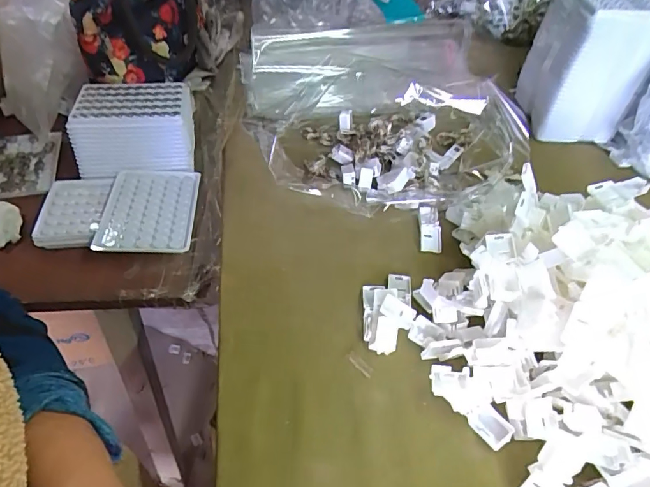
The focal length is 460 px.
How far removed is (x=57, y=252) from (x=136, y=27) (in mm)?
339

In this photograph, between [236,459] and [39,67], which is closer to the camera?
[236,459]

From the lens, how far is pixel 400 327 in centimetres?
36.8

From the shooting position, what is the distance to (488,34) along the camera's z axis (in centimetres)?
83.4

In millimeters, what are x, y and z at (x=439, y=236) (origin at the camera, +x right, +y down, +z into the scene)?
(110, -7, 456)

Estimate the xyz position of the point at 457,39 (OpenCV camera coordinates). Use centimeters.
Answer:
(21.0, -32.5, 75.5)

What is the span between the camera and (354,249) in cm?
43.3

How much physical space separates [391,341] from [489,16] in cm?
70.3

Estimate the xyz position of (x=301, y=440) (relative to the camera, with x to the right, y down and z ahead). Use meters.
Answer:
(-0.016, 0.131, 0.306)

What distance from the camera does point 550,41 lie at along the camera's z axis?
60.3 centimetres

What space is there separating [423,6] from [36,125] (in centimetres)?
81.4

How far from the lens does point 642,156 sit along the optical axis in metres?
0.557

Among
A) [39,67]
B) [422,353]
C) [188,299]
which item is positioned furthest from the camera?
[39,67]

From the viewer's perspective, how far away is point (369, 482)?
295 millimetres

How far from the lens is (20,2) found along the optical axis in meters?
0.529

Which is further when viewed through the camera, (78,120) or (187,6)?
(187,6)

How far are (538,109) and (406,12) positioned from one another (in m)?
0.510

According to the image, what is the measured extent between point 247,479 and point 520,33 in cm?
85.0

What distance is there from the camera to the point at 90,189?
19.86 inches

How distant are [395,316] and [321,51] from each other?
446mm

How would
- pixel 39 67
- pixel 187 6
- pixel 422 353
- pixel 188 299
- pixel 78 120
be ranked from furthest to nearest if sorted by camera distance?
pixel 187 6 → pixel 39 67 → pixel 78 120 → pixel 188 299 → pixel 422 353

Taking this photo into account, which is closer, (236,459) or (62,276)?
(236,459)

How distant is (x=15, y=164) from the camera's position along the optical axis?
542 mm
